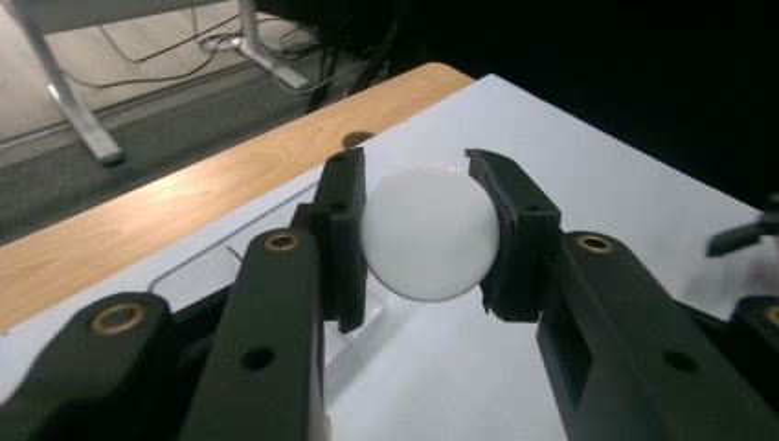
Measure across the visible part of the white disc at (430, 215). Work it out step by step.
Actual size ≈ 3.1 cm
Endpoints: (430, 166), (430, 300)
Apparent size = 300 - 166 = 134 px
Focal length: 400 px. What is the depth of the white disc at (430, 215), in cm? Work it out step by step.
Depth = focal length · actual size / apparent size = 400 · 3.1 / 134 = 9.3 cm
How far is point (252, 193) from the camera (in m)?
0.396
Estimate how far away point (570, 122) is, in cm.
52.5
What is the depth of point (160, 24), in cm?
187.9
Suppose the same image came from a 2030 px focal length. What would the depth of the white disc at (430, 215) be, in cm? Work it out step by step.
Depth = focal length · actual size / apparent size = 2030 · 3.1 / 134 = 47.0 cm
